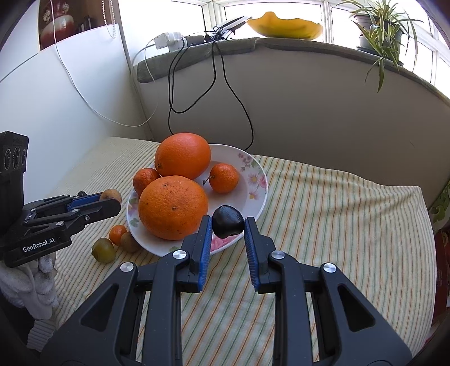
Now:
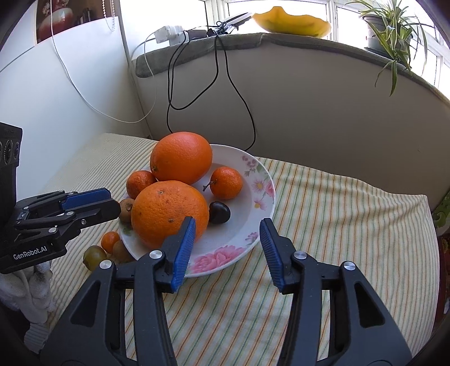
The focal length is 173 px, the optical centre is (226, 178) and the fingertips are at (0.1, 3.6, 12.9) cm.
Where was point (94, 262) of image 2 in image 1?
[103, 253]
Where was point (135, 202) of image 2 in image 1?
[142, 195]
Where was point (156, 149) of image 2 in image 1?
[160, 148]
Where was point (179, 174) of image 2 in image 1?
[181, 170]
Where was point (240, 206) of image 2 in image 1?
[236, 197]
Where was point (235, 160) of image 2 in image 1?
[232, 157]
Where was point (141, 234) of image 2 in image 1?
[147, 224]
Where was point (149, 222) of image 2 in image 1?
[154, 210]
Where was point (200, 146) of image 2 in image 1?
[200, 145]
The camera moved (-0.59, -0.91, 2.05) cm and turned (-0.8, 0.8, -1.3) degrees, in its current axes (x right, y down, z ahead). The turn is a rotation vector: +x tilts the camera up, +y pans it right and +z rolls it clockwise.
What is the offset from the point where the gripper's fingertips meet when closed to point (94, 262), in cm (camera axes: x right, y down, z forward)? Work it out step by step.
Same point in image 1: (103, 253)
Lens distortion: too large to triangulate
Depth by eye ~ 13.2 cm
Right of the camera ~ -14.6 cm
Down from the camera ~ 9.2 cm
Offset = (right, down, depth) - fingertips = (-14.6, 9.2, 13.2) - (0.1, 3.6, 12.9) = (-14.7, 5.6, 0.3) cm
Would closing now pinch that exact spot? no
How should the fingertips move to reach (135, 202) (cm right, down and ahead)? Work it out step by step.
Same point in image 1: (142, 195)
Lens distortion: too large to triangulate
Depth by eye ~ 14.0 cm
Right of the camera ~ -8.3 cm
Down from the camera ~ 2.2 cm
Offset = (right, down, depth) - fingertips = (-8.3, 2.2, 14.0) - (0.1, 3.6, 12.9) = (-8.4, -1.4, 1.1) cm
Would closing now pinch that exact spot? no
